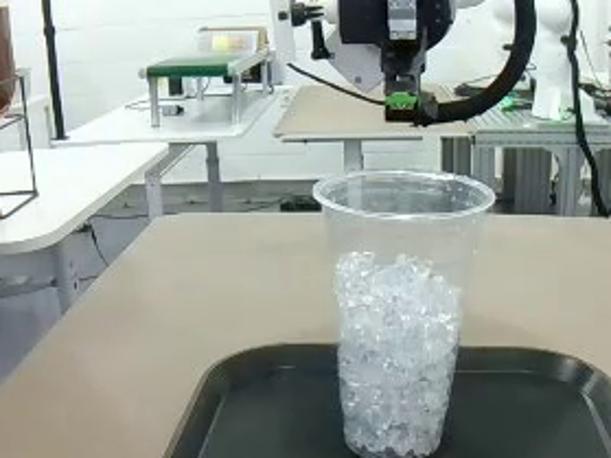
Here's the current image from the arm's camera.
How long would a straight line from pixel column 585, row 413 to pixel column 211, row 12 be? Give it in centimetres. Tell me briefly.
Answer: Pixel column 585, row 413 and pixel column 211, row 12 are 356.1 cm apart.
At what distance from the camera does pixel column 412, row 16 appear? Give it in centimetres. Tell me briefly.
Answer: In this image, the depth of pixel column 412, row 16 is roughly 57.1 cm.
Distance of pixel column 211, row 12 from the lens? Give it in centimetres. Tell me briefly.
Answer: Pixel column 211, row 12 is at a depth of 376.6 cm.
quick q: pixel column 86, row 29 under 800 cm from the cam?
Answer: yes
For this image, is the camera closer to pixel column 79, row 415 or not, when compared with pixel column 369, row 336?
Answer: no
